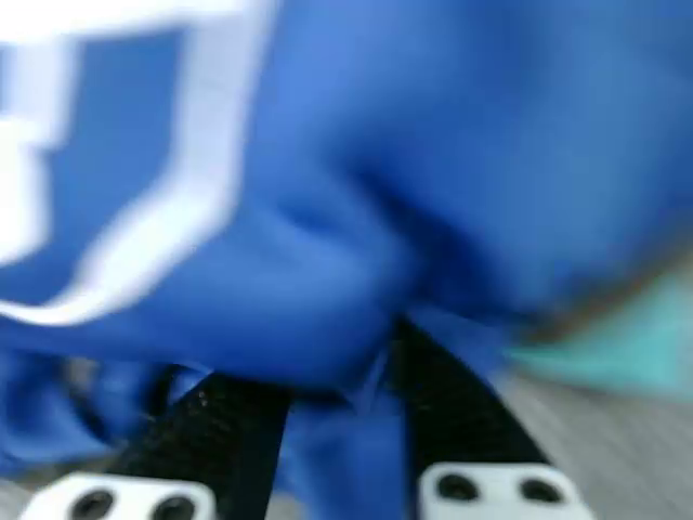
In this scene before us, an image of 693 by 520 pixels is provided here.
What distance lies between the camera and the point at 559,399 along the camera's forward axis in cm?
15.9

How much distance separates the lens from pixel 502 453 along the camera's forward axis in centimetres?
8.5

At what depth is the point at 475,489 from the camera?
0.249 ft

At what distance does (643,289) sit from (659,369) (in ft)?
0.09

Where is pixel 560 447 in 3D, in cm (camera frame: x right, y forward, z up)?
(7.5, 16.3, -6.4)

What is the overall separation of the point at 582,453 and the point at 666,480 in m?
0.03

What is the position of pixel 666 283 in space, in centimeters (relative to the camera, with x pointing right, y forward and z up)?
(10.2, 15.2, -0.9)

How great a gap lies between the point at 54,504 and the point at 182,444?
0.070 ft

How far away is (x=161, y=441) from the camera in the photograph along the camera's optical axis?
88 mm

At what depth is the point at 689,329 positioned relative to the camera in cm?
15.5

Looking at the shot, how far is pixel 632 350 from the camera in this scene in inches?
6.15

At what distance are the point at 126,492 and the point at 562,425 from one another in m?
0.14

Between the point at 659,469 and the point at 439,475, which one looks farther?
the point at 659,469

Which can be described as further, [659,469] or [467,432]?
[659,469]

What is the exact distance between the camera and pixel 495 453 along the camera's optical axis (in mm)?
85

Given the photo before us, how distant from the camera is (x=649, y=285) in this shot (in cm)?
15.2

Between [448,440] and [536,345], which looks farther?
[536,345]

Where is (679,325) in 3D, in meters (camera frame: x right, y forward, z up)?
(0.108, 0.155, -0.023)

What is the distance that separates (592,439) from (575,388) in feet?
0.06

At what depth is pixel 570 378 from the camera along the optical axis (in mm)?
158
